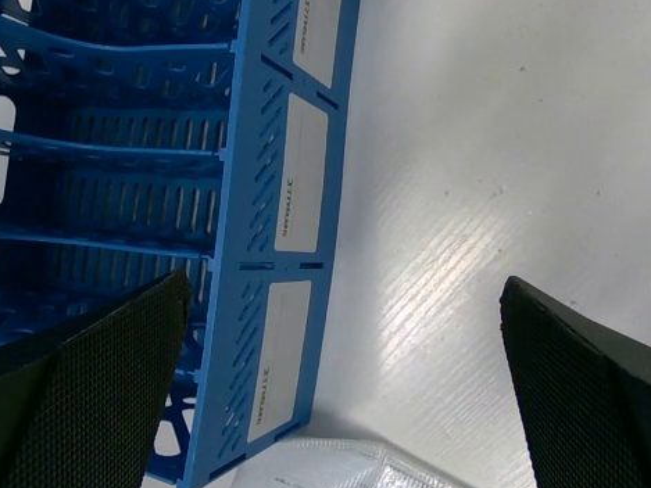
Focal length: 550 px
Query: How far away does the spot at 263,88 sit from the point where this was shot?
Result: about 0.269m
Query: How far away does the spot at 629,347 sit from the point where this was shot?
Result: about 0.092m
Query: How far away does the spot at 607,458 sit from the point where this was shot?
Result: about 0.081m
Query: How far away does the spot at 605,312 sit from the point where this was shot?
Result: about 0.295m
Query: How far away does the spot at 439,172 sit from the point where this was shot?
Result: about 0.338m
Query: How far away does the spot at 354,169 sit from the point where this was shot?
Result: about 0.363m
